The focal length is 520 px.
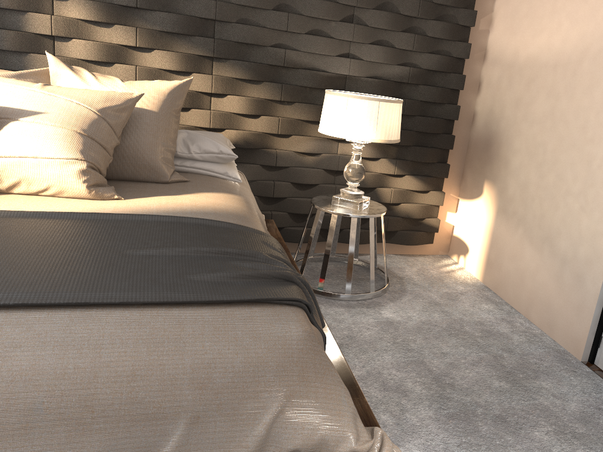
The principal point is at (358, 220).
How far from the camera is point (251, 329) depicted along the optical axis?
1.29m

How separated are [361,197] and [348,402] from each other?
180 centimetres

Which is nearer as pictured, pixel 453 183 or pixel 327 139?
pixel 327 139

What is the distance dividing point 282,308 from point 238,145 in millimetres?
1896

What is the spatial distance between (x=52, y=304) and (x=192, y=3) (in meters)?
2.14

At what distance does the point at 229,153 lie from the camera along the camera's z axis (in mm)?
2638

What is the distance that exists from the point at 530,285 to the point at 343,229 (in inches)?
49.5

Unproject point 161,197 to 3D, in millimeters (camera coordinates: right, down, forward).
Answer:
(-806, -96, 2116)

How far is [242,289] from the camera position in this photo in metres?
1.41

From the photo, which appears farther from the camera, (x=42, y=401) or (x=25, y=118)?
(x=25, y=118)

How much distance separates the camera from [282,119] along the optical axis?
10.3ft

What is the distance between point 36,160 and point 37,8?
1245mm

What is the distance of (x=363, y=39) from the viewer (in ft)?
10.3

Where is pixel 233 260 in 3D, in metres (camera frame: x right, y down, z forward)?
(-0.38, 0.12, 1.58)

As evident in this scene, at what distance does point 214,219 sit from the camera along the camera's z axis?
1.97 meters

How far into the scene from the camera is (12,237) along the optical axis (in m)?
1.47

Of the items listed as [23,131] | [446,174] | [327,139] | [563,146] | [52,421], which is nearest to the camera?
[52,421]

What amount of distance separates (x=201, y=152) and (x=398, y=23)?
57.9 inches

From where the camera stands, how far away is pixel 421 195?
3.61 metres

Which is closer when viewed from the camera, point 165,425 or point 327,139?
point 165,425

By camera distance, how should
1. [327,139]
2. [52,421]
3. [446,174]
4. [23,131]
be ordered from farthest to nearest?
[446,174]
[327,139]
[23,131]
[52,421]

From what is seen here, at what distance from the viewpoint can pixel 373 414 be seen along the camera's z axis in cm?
151

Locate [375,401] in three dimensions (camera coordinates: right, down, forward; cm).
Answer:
(7, 70, 201)
